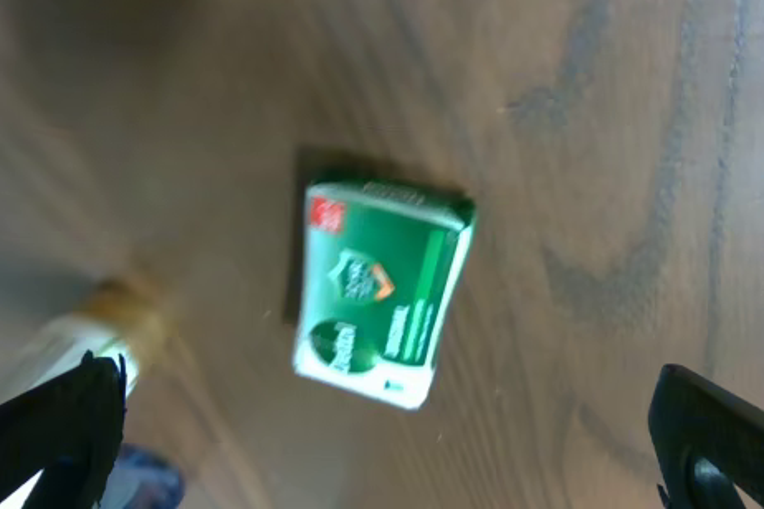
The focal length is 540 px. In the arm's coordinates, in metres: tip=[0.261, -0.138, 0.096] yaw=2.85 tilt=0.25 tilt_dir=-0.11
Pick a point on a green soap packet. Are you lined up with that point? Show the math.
Green soap packet: pixel (387, 228)
Spot straight below the gripper: (464, 172)
Error right in the image ≈ -0.021 m
Error up in the image ≈ -0.011 m
Image right, in the arm's axes = (cos(yaw), sin(yaw)) = (cos(2.85), sin(2.85)) = (-0.958, 0.287)
Image up, in the arm's axes = (-sin(yaw), cos(yaw)) = (-0.287, -0.958)
Move = error right × image right + error up × image up = -0.021 × (-0.958, 0.287) + (-0.011) × (-0.287, -0.958) = (0.023, 0.005) m
New position = tip + move = (0.261, -0.138) + (0.023, 0.005) = (0.284, -0.133) m
Length of the move = √(0.023² + 0.005²) = 0.024 m
Lined up (within 0.02 m)? 0.024 ≥ 0.02, so no
